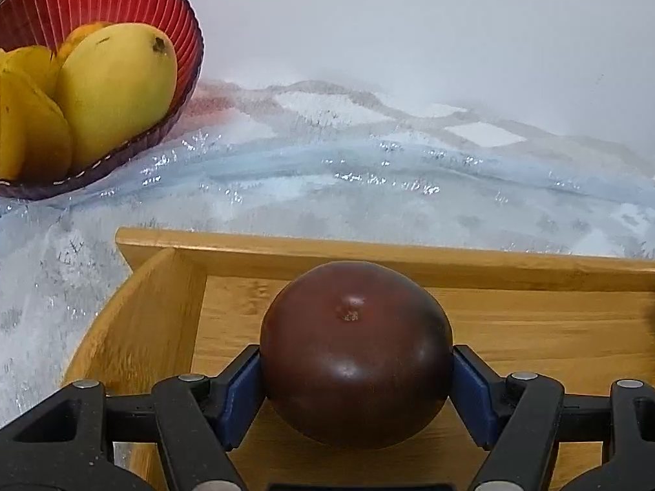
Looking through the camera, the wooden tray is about 23 cm away.
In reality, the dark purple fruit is 6 cm wide.
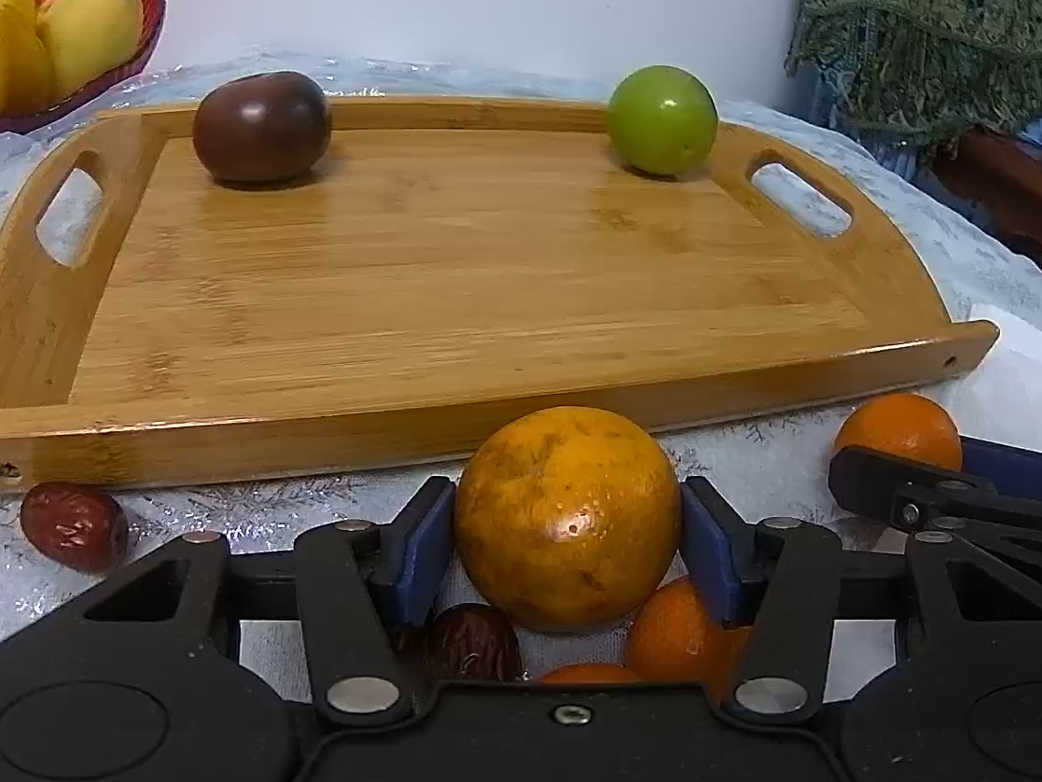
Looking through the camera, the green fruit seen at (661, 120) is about 34 cm away.
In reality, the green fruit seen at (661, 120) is 6 cm wide.
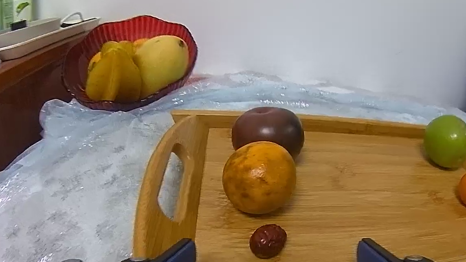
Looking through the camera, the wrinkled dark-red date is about 18 cm away.
